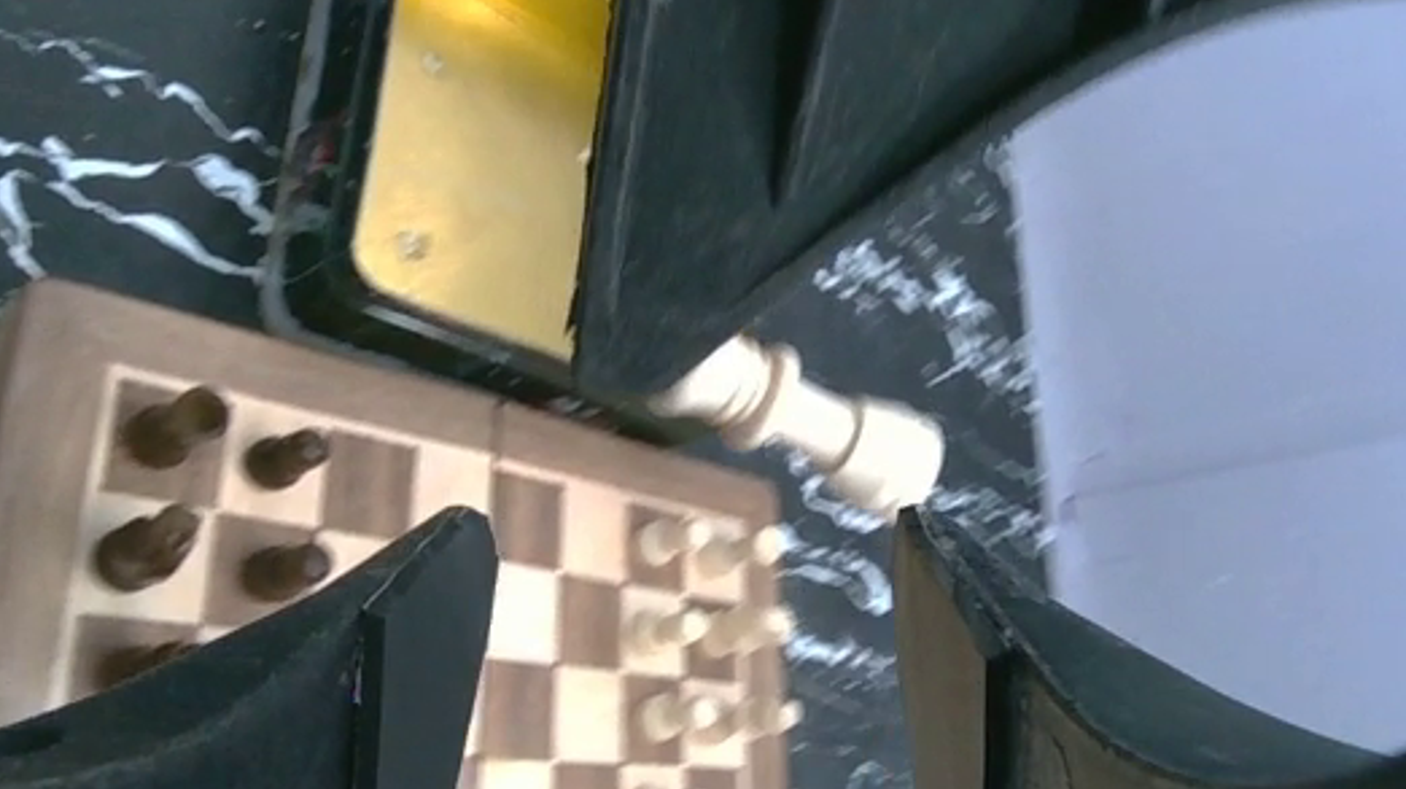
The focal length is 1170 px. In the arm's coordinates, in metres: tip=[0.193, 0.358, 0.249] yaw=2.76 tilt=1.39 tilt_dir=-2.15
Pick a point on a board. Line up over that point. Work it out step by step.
Board: pixel (41, 634)
Where the gripper would land: (21, 726)
Offset right in the image ≈ -0.009 m
Offset up in the image ≈ 0.018 m
Image right, in the arm's axes = (cos(yaw), sin(yaw)) = (cos(2.76), sin(2.76)) = (-0.928, 0.372)
Image up, in the arm's axes = (-sin(yaw), cos(yaw)) = (-0.372, -0.928)
Move = offset right × image right + offset up × image up = -0.009 × (-0.928, 0.372) + 0.018 × (-0.372, -0.928) = (0.002, -0.020) m
Goal = tip + move = (0.193, 0.358) + (0.002, -0.020) = (0.195, 0.338) m
Distance to move = √(0.002² + (-0.020)²) = 0.02010 m
Lined up already (within 0.02 m)? 0.02010 ≥ 0.02, so no
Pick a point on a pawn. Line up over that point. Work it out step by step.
Pawn: pixel (286, 459)
Where the gripper would land: (21, 726)
Offset right in the image ≈ 0.034 m
Offset up in the image ≈ 0.070 m
Image right, in the arm's axes = (cos(yaw), sin(yaw)) = (cos(2.76), sin(2.76)) = (-0.928, 0.372)
Image up, in the arm's axes = (-sin(yaw), cos(yaw)) = (-0.372, -0.928)
Move = offset right × image right + offset up × image up = 0.034 × (-0.928, 0.372) + 0.070 × (-0.372, -0.928) = (-0.058, -0.052) m
Goal = tip + move = (0.193, 0.358) + (-0.058, -0.052) = (0.135, 0.306) m
Distance to move = √((-0.058)² + (-0.052)²) = 0.078 m
Lined up already (within 0.02 m)? 0.078 ≥ 0.02, so no
